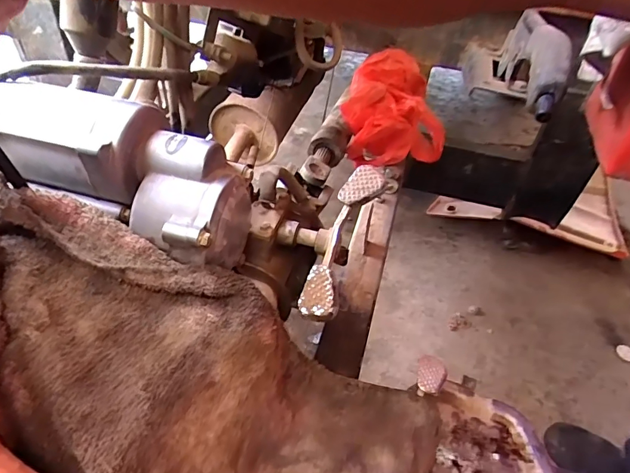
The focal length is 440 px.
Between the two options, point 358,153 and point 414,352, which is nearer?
point 358,153

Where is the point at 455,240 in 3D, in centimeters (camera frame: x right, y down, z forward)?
(35.2, 1.0, 111.1)

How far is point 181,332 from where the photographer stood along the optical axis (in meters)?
0.24

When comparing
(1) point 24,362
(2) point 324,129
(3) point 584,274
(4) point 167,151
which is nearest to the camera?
(1) point 24,362

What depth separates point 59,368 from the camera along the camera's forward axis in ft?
0.69

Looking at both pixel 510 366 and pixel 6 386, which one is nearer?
pixel 6 386

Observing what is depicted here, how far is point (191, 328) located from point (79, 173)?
12.1 cm

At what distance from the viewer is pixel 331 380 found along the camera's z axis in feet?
1.26

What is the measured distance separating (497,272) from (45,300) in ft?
3.24

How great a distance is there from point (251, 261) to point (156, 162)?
0.11 m

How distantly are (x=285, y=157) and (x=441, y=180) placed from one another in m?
0.65

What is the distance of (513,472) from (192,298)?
338mm

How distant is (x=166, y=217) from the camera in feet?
0.86

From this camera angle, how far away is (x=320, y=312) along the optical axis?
31.8cm

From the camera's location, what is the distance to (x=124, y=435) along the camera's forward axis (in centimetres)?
20.8

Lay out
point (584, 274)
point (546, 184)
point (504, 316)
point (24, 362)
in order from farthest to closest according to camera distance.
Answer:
point (584, 274) → point (504, 316) → point (546, 184) → point (24, 362)

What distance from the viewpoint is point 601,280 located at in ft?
3.46

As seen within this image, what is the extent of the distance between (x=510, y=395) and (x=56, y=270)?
2.601ft

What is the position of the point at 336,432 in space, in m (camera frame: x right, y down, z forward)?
(0.018, 0.164, 0.372)

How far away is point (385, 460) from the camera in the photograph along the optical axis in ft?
1.13

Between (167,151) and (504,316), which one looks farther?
(504,316)

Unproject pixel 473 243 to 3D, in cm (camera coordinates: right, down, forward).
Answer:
(39.8, 1.7, 111.1)

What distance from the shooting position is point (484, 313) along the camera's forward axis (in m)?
0.93
